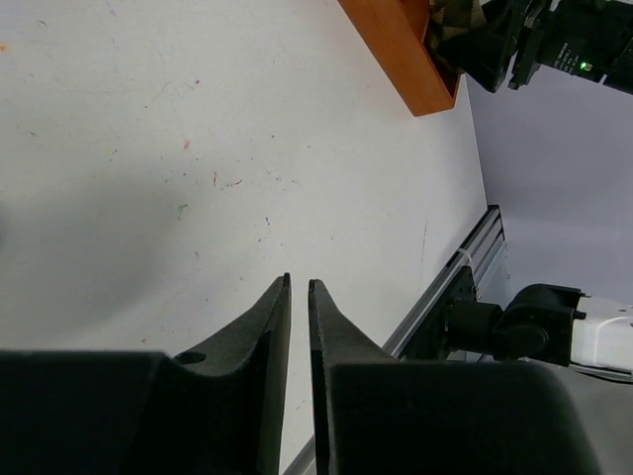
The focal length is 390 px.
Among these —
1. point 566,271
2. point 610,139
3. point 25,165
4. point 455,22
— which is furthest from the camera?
point 566,271

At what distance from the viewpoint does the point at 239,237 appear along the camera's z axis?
0.266 m

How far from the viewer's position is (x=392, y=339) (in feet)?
1.378

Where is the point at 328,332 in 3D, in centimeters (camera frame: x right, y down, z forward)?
(0.3, 2.2, 9.1)

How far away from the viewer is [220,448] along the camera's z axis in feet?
0.197

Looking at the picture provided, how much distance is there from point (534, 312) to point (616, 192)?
0.308m

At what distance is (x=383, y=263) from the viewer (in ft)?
1.333

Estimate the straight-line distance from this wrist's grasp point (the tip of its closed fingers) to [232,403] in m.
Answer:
0.092

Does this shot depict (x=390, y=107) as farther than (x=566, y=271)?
No

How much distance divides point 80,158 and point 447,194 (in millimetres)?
453

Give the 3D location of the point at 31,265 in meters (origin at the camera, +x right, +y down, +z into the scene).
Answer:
(-0.131, 0.012, 0.177)

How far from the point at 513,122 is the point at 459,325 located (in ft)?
1.144

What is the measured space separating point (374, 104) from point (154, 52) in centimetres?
23.2

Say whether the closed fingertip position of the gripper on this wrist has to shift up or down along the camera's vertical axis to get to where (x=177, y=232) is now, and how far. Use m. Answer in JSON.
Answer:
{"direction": "up", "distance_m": 0.022}

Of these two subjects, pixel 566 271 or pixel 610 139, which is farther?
pixel 566 271

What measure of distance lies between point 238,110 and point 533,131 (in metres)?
0.518

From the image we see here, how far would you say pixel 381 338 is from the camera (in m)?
0.403

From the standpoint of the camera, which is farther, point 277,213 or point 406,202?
point 406,202

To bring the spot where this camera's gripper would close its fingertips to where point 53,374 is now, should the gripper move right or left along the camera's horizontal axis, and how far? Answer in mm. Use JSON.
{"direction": "left", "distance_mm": 17}

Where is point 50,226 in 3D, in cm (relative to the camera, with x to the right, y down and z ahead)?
(-12.6, -0.7, 18.3)

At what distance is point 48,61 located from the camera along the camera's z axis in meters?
0.182

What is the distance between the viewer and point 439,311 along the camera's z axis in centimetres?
48.4

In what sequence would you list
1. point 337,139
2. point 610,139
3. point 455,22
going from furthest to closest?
point 610,139 > point 455,22 > point 337,139

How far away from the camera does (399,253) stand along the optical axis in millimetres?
432

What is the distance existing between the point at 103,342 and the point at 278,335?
0.133 m

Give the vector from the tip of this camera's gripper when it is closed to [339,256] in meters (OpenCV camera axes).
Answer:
(0.028, -0.003, 0.201)

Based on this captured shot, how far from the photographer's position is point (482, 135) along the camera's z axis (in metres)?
0.644
